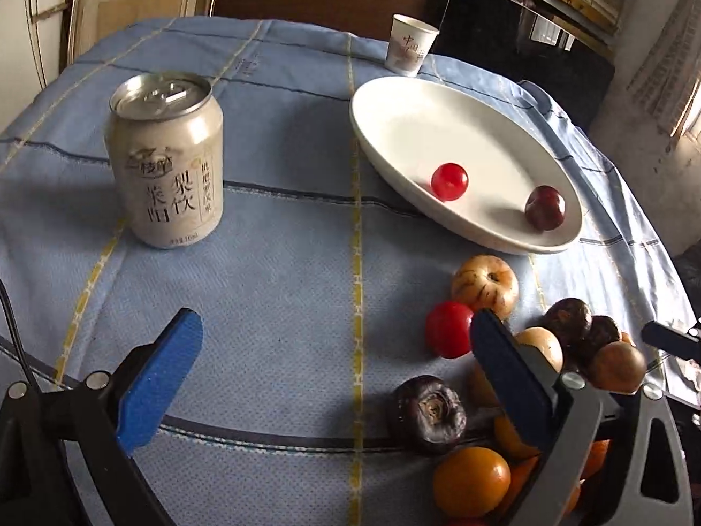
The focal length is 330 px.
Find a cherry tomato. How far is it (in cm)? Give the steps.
Pixel: (450, 181)
Endpoints: (435, 170), (463, 194)
Span in the image = sqrt((463 - 435)^2 + (194 - 170)^2) = 37 px
Real span ≈ 2.8 cm
Distance = focal length * real span / span in the image = 330 * 2.8 / 37 = 25.0 cm
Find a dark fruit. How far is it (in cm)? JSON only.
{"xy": [428, 414], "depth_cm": 13.1}
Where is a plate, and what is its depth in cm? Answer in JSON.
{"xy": [394, 120], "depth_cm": 32.4}
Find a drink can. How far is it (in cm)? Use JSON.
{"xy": [166, 165], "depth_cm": 13.5}
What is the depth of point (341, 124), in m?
0.314
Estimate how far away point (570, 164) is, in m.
0.399
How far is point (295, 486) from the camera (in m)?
0.111
